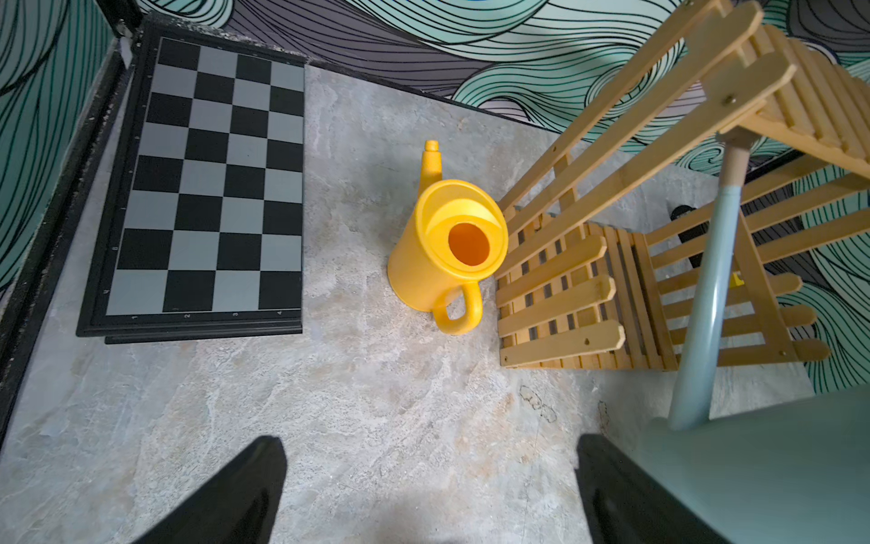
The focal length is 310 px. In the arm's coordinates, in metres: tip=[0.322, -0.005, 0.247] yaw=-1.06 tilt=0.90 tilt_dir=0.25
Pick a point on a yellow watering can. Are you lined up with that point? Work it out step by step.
Yellow watering can: at (430, 254)
Going straight down, the gripper lands at: (357, 422)
Error right in the image ≈ 0.040 m
Error up in the image ≈ 0.126 m
Image right, in the arm's axes = (cos(yaw), sin(yaw)) = (cos(-1.06), sin(-1.06)) = (0.489, -0.872)
Image up, in the arm's axes = (-sin(yaw), cos(yaw)) = (0.872, 0.489)
Move = error right × image right + error up × image up = 0.040 × (0.489, -0.872) + 0.126 × (0.872, 0.489) = (0.129, 0.027) m
Goal = tip + move = (0.322, -0.005) + (0.129, 0.027) = (0.451, 0.022) m
Length of the move = √(0.129² + 0.027²) = 0.132 m
Lined up (within 0.02 m)? 0.132 ≥ 0.02, so no
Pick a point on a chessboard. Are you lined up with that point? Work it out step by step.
Chessboard: at (197, 261)
Going straight down, the gripper lands at: (357, 422)
Error right in the image ≈ -0.155 m
Error up in the image ≈ 0.127 m
Image right, in the arm's axes = (cos(yaw), sin(yaw)) = (cos(-1.06), sin(-1.06)) = (0.489, -0.872)
Image up, in the arm's axes = (-sin(yaw), cos(yaw)) = (0.872, 0.489)
Move = error right × image right + error up × image up = -0.155 × (0.489, -0.872) + 0.127 × (0.872, 0.489) = (0.035, 0.197) m
Goal = tip + move = (0.322, -0.005) + (0.035, 0.197) = (0.357, 0.192) m
Length of the move = √(0.035² + 0.197²) = 0.200 m
Lined up (within 0.02 m)? 0.200 ≥ 0.02, so no
